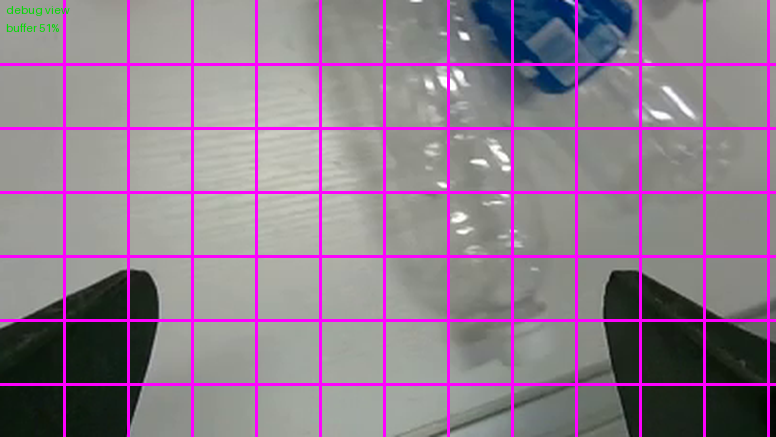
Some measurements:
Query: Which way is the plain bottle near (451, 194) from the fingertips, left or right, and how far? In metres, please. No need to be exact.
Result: Maybe 0.03 metres right.
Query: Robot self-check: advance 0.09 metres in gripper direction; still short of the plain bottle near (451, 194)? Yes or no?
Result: yes
